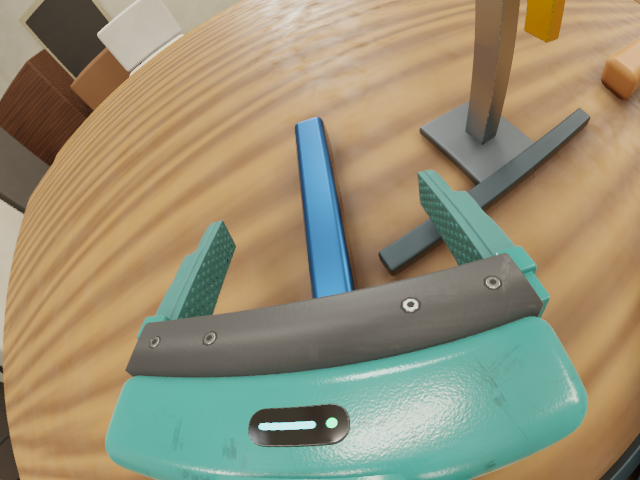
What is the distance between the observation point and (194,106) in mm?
330

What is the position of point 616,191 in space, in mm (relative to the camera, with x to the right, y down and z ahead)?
(237, -39, 128)

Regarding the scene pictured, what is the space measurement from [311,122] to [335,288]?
13.0 cm

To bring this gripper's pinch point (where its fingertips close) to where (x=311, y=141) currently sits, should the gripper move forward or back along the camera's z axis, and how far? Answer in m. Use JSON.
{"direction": "forward", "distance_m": 0.040}

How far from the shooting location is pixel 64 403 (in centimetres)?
19.6

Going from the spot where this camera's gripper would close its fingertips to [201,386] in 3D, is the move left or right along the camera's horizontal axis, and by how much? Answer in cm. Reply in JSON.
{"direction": "left", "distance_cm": 2.7}

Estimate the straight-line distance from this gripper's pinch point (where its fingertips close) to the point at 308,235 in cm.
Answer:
1.8

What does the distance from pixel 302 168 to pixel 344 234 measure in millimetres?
58

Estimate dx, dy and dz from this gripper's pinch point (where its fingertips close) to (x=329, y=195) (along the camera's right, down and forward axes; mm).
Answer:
(6, -11, 16)

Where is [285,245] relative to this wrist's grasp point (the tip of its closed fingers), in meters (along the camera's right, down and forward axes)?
(-0.024, 0.020, 0.041)

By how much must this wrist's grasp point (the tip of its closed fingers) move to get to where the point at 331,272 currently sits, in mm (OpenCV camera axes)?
(6, 34, -5)

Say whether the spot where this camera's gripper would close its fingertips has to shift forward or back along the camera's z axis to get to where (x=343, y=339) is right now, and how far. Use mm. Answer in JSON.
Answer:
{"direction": "back", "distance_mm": 96}

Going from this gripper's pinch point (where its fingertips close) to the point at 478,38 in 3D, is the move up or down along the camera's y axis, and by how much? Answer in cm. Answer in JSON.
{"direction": "up", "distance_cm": 9.5}

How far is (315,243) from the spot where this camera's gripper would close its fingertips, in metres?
0.019

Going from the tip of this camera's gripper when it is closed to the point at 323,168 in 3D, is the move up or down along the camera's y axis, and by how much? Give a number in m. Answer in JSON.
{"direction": "up", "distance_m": 0.031}

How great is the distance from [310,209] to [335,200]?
0.016 meters

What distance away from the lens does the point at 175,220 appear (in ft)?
0.789

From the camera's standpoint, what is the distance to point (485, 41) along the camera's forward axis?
104mm

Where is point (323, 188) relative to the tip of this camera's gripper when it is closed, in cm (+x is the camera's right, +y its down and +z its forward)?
(0.2, -1.6, 1.9)

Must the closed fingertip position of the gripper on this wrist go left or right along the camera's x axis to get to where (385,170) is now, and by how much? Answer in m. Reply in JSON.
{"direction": "right", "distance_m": 0.048}
